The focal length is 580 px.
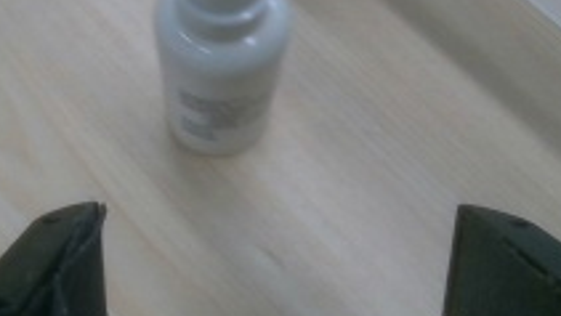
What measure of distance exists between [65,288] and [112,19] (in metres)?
0.123

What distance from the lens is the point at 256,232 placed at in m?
0.162

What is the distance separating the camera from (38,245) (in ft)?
0.262

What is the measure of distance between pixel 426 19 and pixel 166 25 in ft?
0.329

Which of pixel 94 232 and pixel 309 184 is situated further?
pixel 309 184

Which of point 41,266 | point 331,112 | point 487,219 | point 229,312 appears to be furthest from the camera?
point 331,112

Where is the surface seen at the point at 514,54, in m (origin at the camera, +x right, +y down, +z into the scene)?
(0.073, -0.032, 0.193)

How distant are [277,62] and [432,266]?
75mm

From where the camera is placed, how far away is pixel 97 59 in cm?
17.5

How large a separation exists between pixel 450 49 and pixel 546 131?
38 millimetres

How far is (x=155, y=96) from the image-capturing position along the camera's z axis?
173 millimetres

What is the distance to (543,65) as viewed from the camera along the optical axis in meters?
0.193

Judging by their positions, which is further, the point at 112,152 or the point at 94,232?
the point at 112,152

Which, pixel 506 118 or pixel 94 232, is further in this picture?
pixel 506 118

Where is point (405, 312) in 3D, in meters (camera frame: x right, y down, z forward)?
(0.034, 0.042, 0.160)

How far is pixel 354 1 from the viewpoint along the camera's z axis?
19.3 centimetres

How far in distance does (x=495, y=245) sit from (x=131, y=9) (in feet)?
0.446

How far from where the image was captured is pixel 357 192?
0.558 feet

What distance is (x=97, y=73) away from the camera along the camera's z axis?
6.82 inches

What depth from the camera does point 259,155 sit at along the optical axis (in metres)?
0.170

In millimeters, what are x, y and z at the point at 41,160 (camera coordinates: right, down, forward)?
(-69, 1, 161)

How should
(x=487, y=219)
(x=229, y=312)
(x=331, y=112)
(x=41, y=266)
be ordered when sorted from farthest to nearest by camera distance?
(x=331, y=112) > (x=229, y=312) > (x=487, y=219) > (x=41, y=266)
